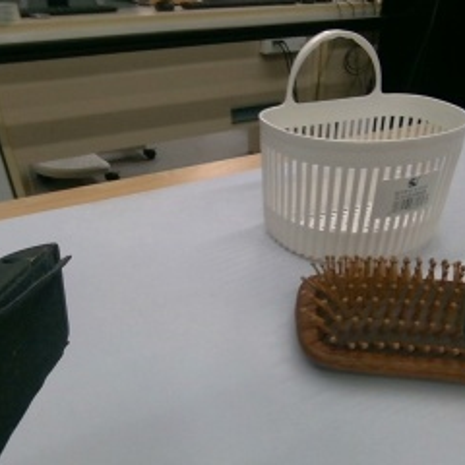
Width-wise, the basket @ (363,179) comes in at 157 mm.
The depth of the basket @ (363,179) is 282 mm.
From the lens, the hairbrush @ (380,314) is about 244 mm away.
